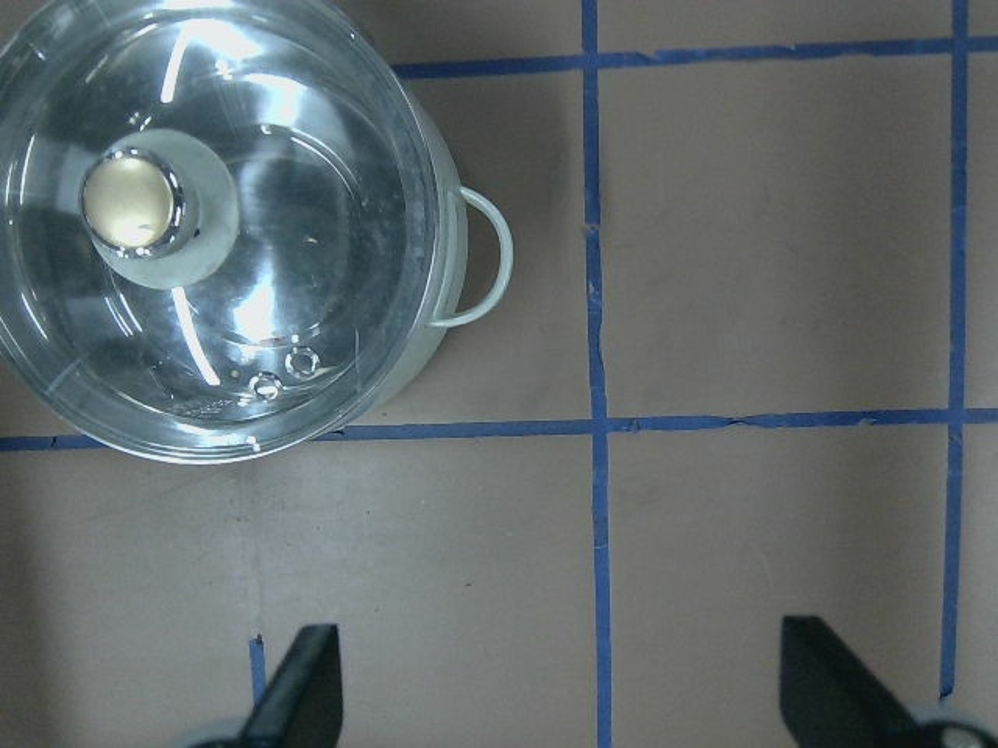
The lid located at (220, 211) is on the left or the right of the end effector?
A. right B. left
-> B
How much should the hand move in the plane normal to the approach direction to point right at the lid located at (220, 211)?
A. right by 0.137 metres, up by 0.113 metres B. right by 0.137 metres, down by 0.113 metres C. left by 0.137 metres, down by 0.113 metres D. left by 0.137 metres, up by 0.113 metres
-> D
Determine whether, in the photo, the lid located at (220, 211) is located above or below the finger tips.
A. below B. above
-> B
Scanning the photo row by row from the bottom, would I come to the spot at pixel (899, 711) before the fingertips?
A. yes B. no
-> A
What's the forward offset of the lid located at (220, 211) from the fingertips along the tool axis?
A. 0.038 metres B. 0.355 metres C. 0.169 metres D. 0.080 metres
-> C
